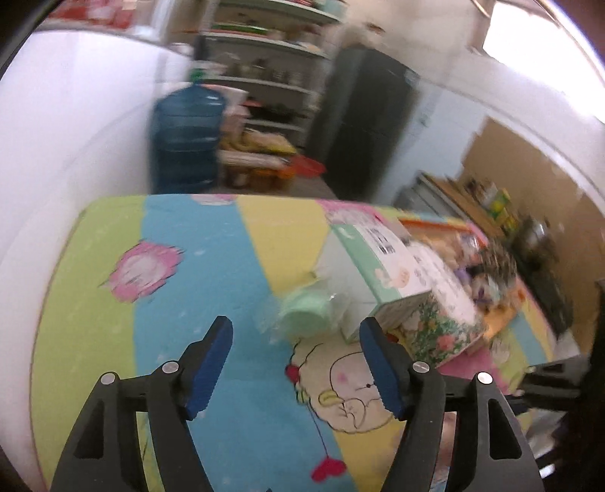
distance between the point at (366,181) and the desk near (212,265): 223.9 cm
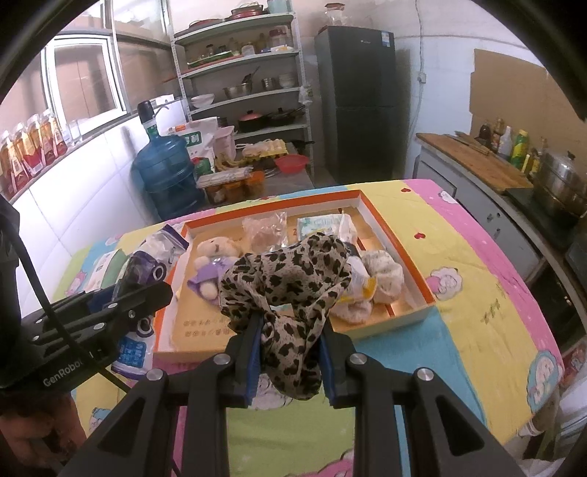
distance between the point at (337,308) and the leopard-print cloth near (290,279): 12.4 cm
